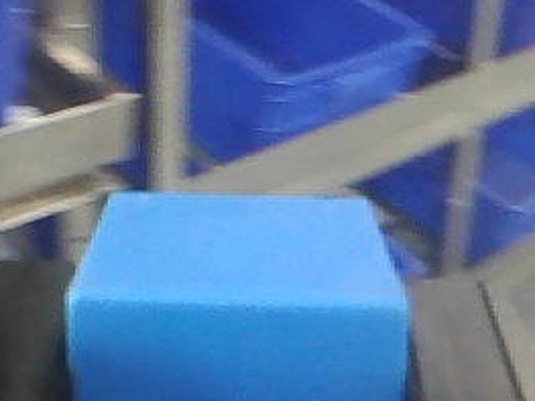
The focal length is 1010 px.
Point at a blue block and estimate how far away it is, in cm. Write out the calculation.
Pixel: (236, 377)
Endpoints: (73, 392), (403, 400)
Size in pixels = sqrt((403 - 73)^2 + (400 - 392)^2) = 330 px
Real size: about 3.1 cm
Depth = focal length * real size / size in pixels = 1010 * 3.1 / 330 = 9.5 cm
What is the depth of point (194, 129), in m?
1.34
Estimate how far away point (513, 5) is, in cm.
162.2
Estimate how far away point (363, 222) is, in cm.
11.1
